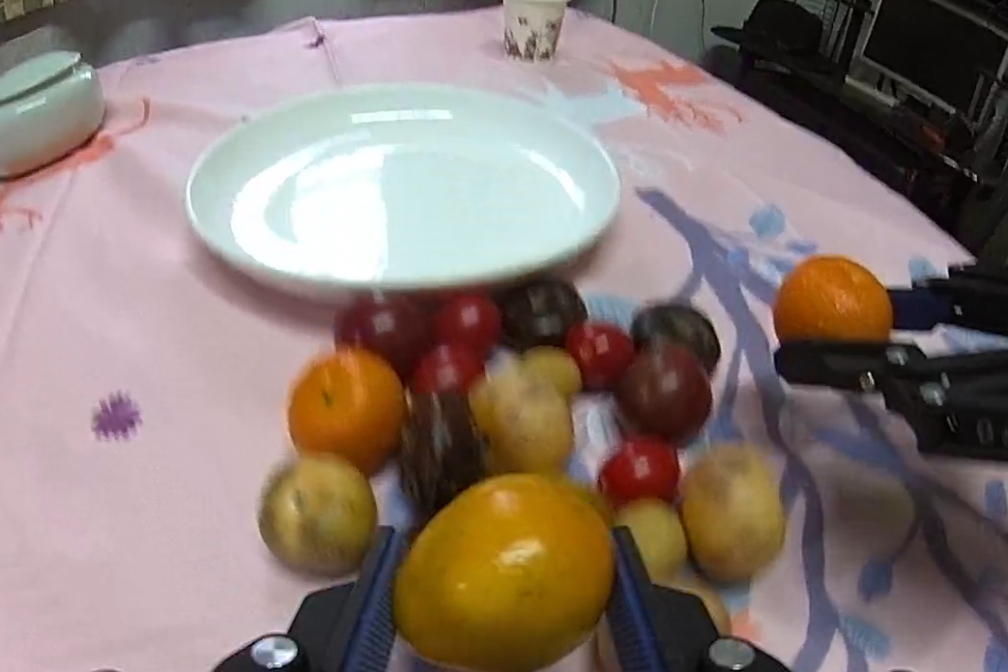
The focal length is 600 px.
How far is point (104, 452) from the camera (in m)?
0.207
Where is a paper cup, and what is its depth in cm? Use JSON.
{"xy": [535, 13], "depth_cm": 51.4}
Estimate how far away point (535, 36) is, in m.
0.536
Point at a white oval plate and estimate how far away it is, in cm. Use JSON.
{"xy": [380, 187], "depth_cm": 35.3}
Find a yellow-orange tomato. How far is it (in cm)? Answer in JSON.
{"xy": [503, 584], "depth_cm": 9.6}
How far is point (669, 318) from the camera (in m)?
0.264
